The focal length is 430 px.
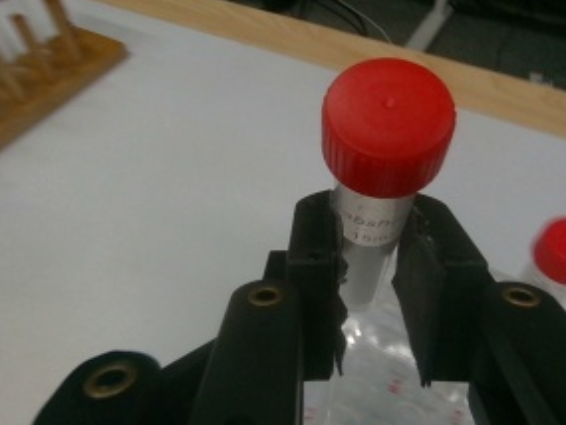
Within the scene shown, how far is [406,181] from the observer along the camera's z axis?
0.199 ft

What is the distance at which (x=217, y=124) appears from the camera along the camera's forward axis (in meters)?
0.36

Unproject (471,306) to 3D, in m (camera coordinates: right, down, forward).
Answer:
(0.034, 0.017, 0.074)

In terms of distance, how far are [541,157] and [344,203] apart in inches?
11.98

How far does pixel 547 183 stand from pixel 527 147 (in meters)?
0.04

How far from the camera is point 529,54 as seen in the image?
1437 mm

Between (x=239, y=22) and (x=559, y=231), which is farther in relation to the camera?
(x=239, y=22)

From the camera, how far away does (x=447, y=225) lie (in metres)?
0.09

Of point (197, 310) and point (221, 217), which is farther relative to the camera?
point (221, 217)

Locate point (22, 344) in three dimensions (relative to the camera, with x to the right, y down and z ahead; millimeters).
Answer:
(-143, 73, 254)

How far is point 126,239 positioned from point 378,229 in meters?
0.24

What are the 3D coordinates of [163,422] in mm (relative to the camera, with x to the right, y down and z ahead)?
(-16, 29, 62)

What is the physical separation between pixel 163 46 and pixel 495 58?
4.523ft

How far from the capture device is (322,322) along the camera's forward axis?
0.261 feet

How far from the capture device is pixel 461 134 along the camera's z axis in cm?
33.8

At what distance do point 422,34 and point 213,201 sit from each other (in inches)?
55.86

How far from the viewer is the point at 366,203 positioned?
77 millimetres

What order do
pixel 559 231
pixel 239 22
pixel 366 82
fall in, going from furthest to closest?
pixel 239 22
pixel 559 231
pixel 366 82

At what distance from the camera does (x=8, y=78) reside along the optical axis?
0.34 metres

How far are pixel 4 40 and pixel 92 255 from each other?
293 mm

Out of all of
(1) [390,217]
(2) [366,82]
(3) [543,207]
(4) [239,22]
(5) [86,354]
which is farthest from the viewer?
(4) [239,22]

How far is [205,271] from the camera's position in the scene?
275mm

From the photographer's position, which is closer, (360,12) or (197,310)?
(197,310)
